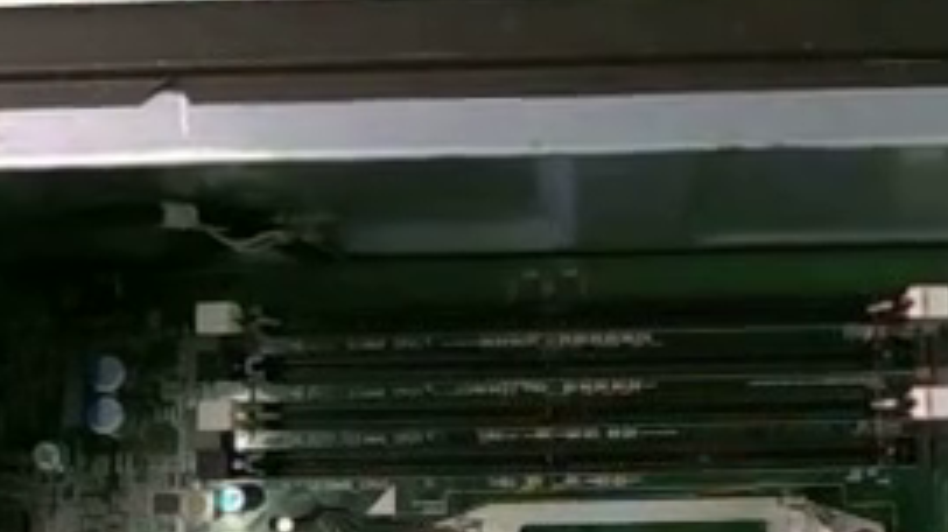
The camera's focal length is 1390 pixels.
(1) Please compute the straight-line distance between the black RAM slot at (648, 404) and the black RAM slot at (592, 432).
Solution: Best guess: 1.3 cm.
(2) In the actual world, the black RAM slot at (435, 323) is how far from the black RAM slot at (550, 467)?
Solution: My estimate is 4.0 cm.
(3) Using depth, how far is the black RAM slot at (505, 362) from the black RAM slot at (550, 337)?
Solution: It comes to 1.1 cm.
